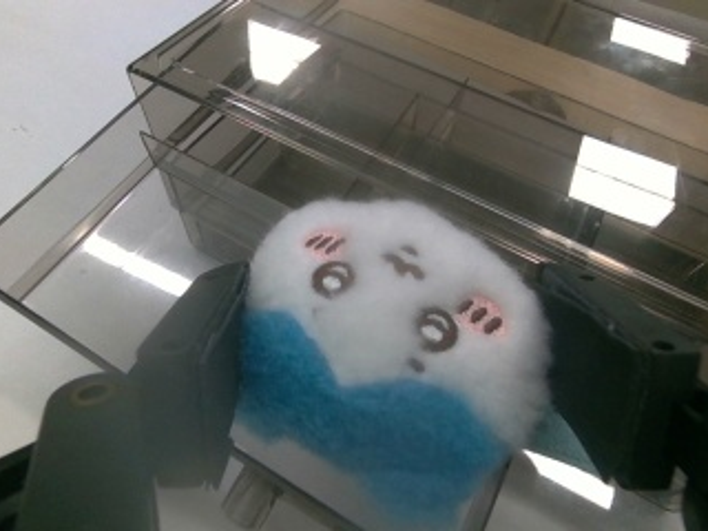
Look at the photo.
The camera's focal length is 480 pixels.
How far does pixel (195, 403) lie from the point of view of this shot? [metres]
It's 0.066 metres away.
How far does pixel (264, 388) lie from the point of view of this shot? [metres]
It's 0.077 metres away.
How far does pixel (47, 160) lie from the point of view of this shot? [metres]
It's 0.264 metres away.
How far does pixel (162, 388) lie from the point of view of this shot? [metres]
It's 0.065 metres away.
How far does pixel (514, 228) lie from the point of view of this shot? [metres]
It's 0.119 metres away.
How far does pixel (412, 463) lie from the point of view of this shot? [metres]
It's 0.070 metres away.
